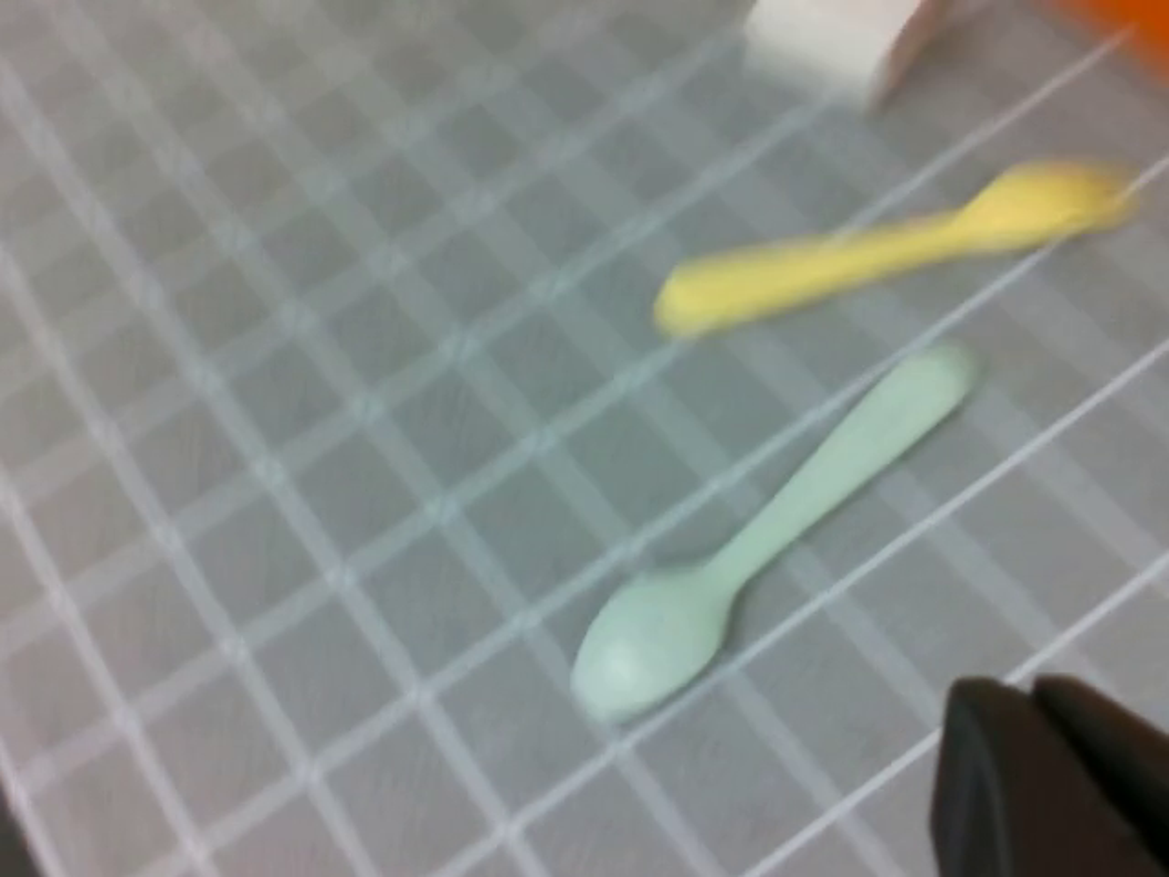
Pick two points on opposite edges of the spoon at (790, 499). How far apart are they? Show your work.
True span ≈ 15.7 cm
Edges: (584, 706), (944, 346)
Span in pixels = sqrt((944 - 584)^2 + (706 - 346)^2) = 509 px
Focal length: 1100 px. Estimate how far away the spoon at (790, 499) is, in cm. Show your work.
Depth = focal length * true span / span in pixels = 1100 * 15.7 / 509 = 33.9 cm
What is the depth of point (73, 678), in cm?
35.7
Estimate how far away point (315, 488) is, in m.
0.370
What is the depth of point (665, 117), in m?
0.417
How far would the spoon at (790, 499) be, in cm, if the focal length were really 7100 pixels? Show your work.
Depth = focal length * true span / span in pixels = 7100 * 15.7 / 509 = 219.0 cm
